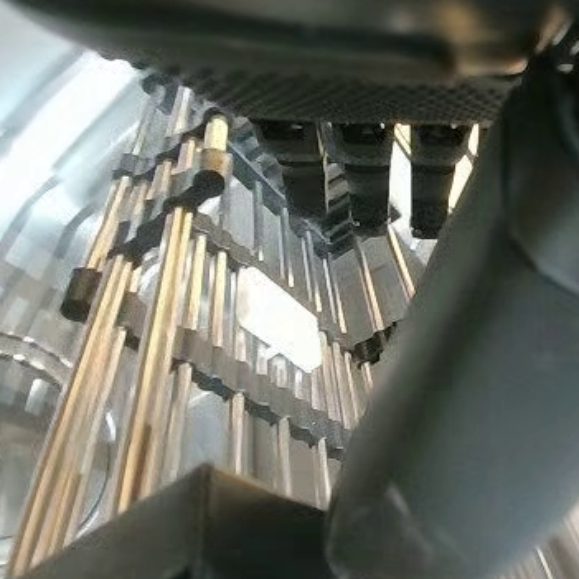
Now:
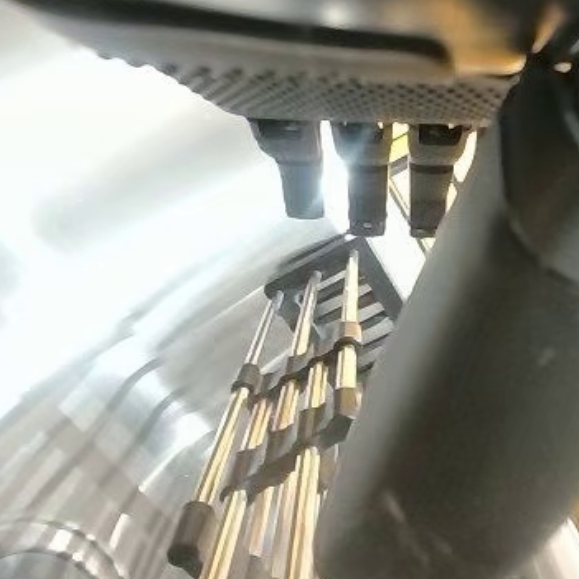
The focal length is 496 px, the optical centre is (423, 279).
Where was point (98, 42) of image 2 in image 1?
on the gripper
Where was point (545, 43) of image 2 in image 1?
on the gripper
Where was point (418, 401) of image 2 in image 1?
on the gripper
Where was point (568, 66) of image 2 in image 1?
on the gripper
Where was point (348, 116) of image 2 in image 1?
on the gripper
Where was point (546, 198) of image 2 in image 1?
on the gripper
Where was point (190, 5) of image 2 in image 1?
on the gripper
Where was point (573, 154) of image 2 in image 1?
on the gripper
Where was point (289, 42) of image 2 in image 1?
on the gripper
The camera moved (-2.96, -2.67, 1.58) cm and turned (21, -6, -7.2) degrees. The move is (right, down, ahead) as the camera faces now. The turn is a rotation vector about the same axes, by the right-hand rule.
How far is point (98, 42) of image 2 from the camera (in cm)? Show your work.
Same point in image 1: it moves with the camera, so can't triangulate
Depth ≈ 5.6 cm
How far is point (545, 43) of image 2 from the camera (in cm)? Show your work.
Same point in image 1: it moves with the camera, so can't triangulate
Depth ≈ 5.3 cm
